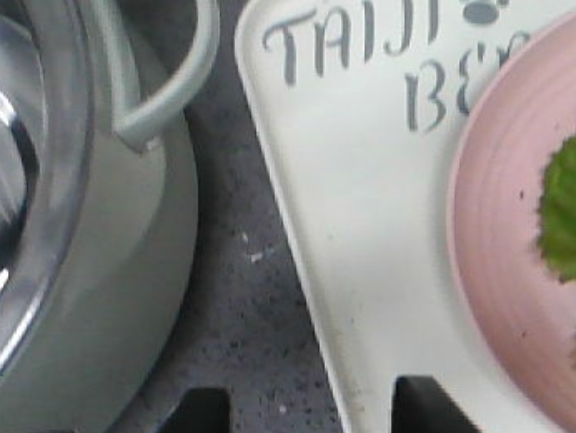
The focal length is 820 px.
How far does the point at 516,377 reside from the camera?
0.311m

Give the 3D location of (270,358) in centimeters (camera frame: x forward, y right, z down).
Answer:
(34.1, -0.7, 5.9)

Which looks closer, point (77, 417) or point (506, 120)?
point (77, 417)

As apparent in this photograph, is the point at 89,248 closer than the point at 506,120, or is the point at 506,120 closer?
the point at 89,248

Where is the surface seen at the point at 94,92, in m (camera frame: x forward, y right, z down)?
(0.234, -0.054, -0.035)

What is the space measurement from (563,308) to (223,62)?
18.2cm

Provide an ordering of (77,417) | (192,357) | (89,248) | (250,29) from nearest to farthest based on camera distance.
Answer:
(89,248)
(77,417)
(192,357)
(250,29)

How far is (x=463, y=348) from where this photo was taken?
1.087ft

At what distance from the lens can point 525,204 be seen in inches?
13.44

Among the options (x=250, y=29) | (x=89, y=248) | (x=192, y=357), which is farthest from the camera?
(x=250, y=29)

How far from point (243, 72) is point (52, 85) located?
13.2 cm

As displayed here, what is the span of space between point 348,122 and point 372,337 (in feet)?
0.306

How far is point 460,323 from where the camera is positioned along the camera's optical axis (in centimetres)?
33.4

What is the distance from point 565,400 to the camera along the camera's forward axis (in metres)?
0.313

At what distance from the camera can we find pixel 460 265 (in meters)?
0.318

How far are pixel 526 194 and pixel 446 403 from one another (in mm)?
252

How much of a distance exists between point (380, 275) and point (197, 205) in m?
0.081

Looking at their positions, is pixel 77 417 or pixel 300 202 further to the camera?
pixel 300 202

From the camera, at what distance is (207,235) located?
359mm

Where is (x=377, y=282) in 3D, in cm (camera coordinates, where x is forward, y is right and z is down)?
(34.1, 3.7, 2.7)

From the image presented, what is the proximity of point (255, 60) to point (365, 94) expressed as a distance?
51 millimetres

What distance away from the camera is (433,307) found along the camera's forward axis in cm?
33.6

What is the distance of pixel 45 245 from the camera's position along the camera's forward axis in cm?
22.3
